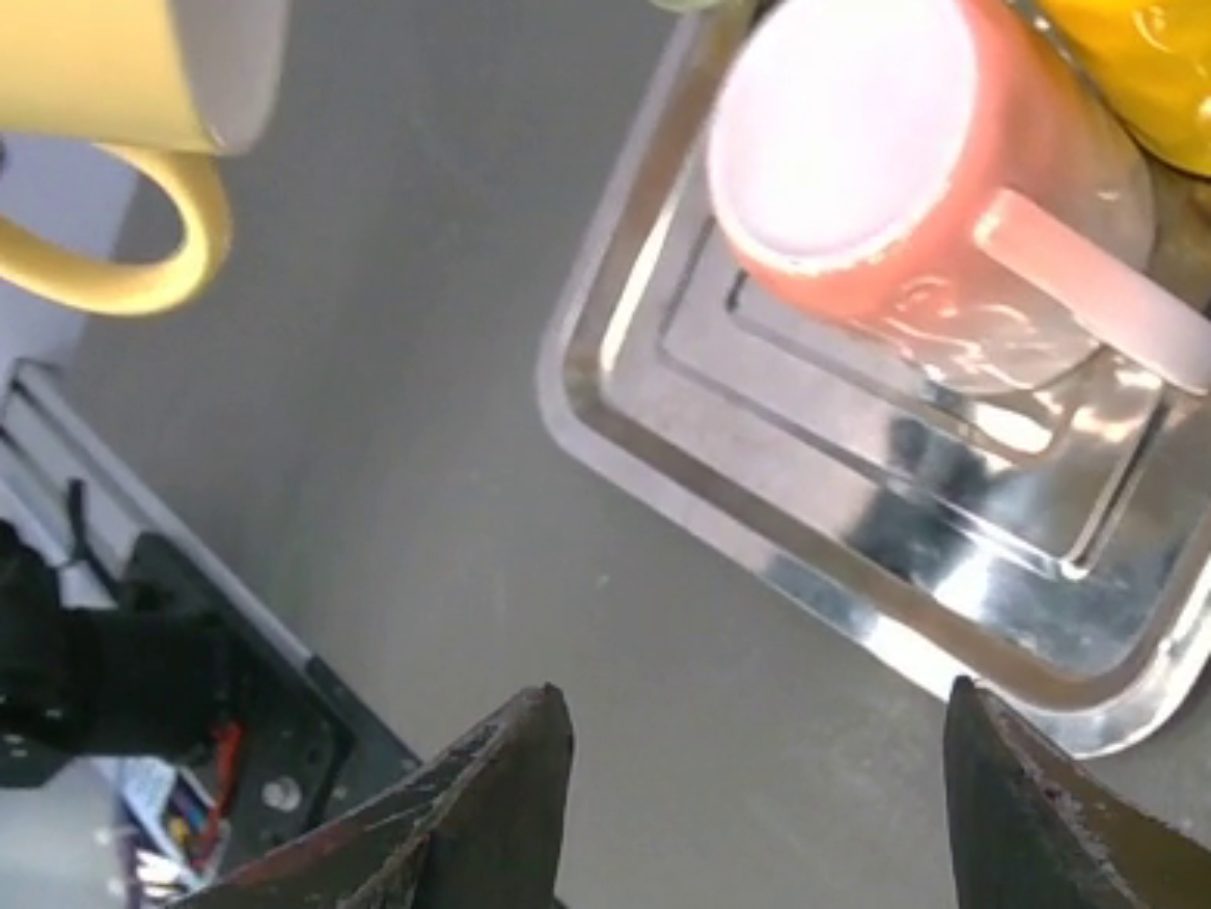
To help someone find the handle at pixel (1116,303), should I tell them to look left of the pink mug at pixel (923,185) in the image? no
If the image were spun a whole turn in its own plane, would the handle at pixel (1116,303) lie to the left or right of the pink mug at pixel (923,185)? right
